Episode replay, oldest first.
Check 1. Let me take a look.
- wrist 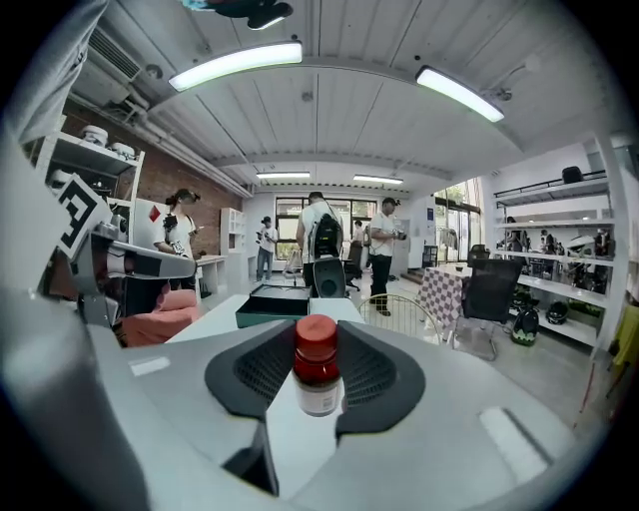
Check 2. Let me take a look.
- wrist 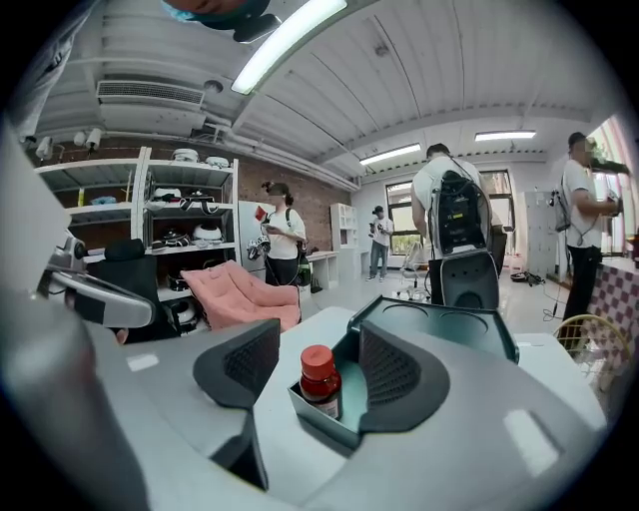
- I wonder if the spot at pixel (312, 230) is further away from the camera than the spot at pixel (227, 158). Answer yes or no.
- yes
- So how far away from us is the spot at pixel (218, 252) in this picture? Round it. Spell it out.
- two hundred three centimetres
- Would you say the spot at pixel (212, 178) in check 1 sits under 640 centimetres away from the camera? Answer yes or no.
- yes
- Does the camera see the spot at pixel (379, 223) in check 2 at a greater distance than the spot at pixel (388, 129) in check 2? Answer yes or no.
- yes
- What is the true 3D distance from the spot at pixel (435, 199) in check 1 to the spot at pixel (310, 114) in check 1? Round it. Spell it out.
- five hundred sixteen centimetres
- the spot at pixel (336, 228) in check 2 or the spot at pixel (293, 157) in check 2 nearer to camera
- the spot at pixel (293, 157) in check 2
